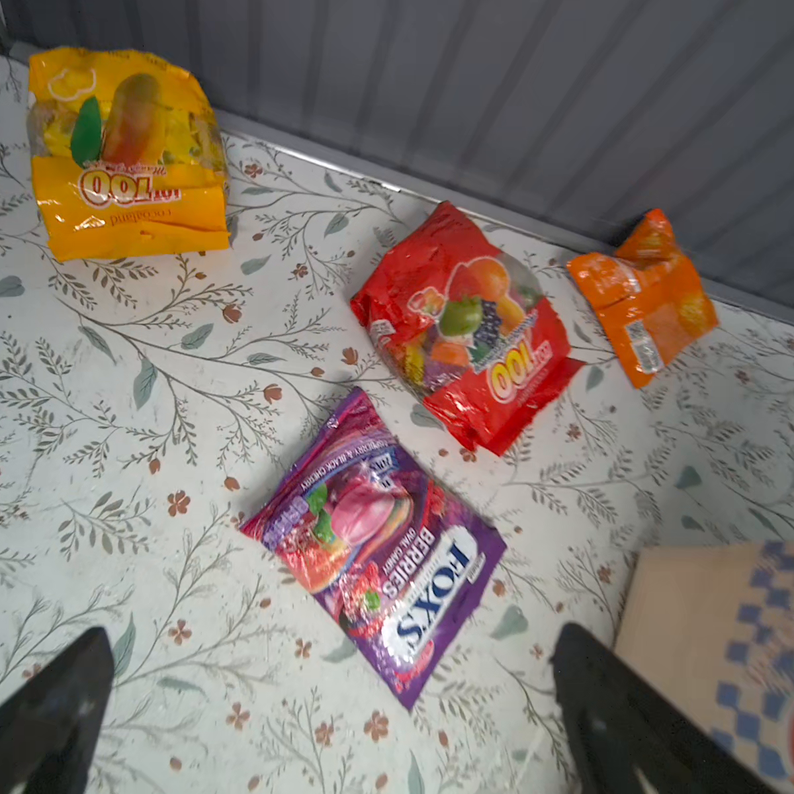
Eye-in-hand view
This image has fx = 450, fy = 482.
Q1. Suppose an object were set at the exact midpoint of the grape packet at (395, 555) and the yellow-orange packet at (122, 122). Would it show up right of the grape packet at (395, 555) in the image?
A1. No

Q2. After mirroring the image horizontally, which of the two has the larger x coordinate, the yellow-orange packet at (122, 122) or the grape packet at (395, 555)?
A2. The yellow-orange packet

